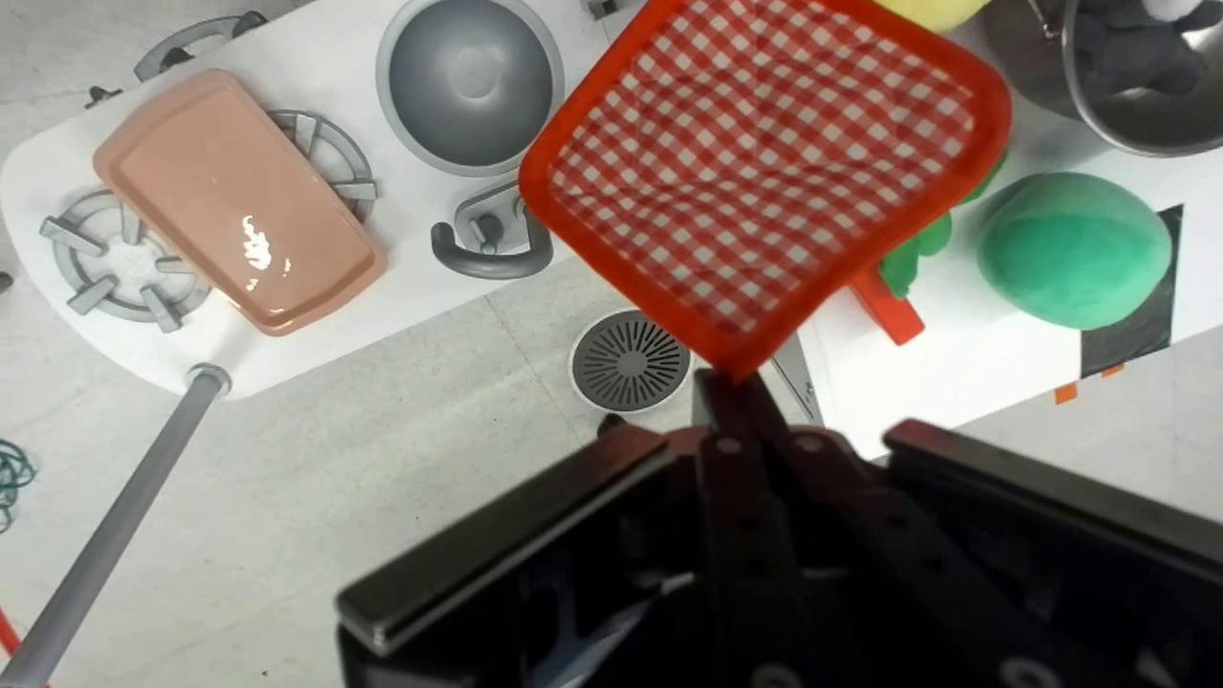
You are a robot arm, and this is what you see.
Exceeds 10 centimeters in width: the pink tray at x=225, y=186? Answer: Yes
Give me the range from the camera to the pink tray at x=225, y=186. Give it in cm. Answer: About 62.1 centimeters
